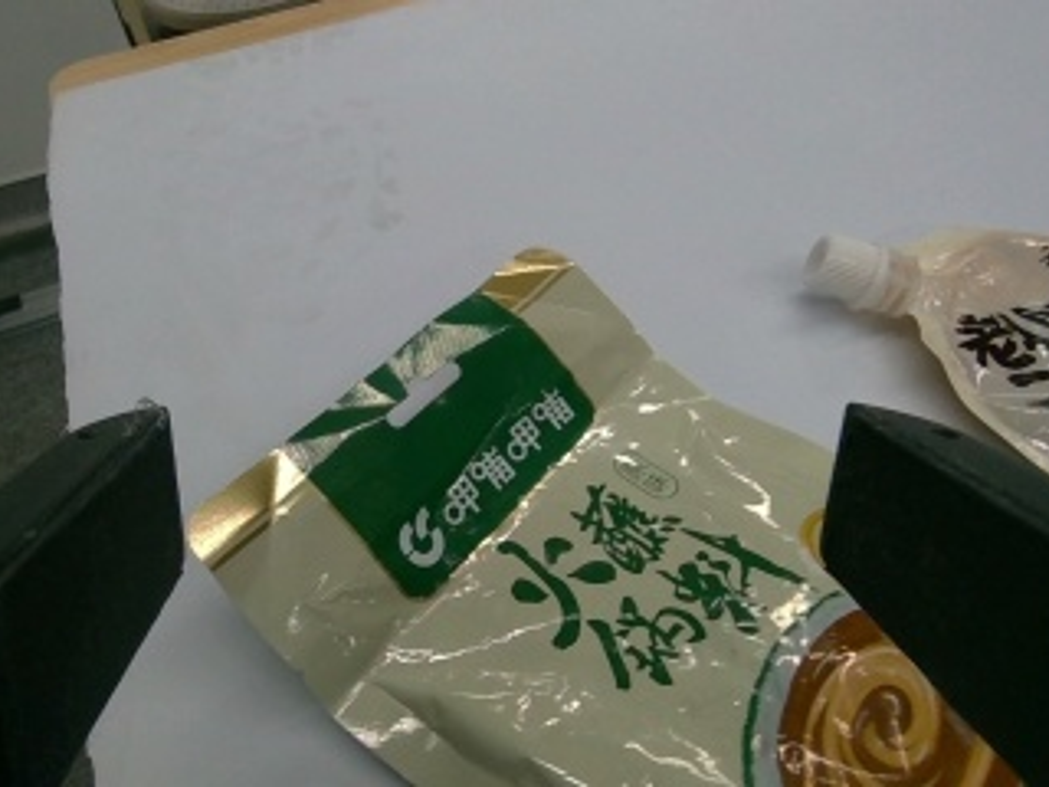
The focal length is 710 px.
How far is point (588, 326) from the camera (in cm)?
20.1
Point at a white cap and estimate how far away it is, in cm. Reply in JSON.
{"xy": [850, 270], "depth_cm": 20.4}
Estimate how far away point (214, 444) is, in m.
0.20
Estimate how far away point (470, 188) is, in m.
0.28
